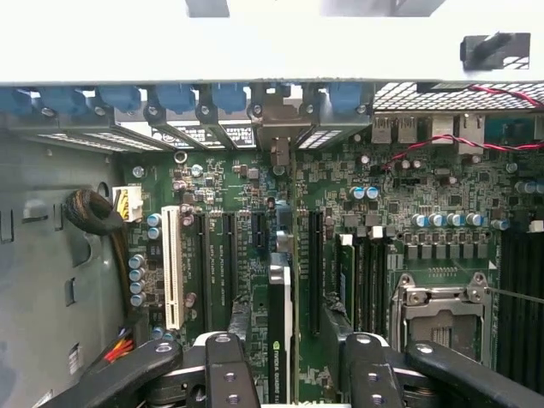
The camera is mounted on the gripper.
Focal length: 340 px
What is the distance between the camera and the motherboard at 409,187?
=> About 24.4 centimeters.
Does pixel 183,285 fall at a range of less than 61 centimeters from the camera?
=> Yes
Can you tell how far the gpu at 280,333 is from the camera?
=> Depth: 17.7 centimeters.
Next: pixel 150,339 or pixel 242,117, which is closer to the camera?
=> Pretty sure it's pixel 242,117.
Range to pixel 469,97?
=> It's 17.5 centimeters away.
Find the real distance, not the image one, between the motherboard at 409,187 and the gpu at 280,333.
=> It comes to 14.2 centimeters.
